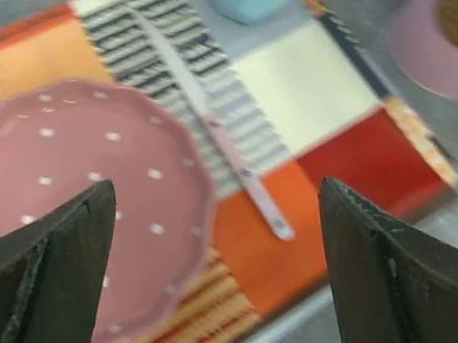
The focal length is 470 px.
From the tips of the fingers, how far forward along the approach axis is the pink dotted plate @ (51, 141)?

13.7 cm

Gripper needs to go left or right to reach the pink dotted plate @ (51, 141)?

Left

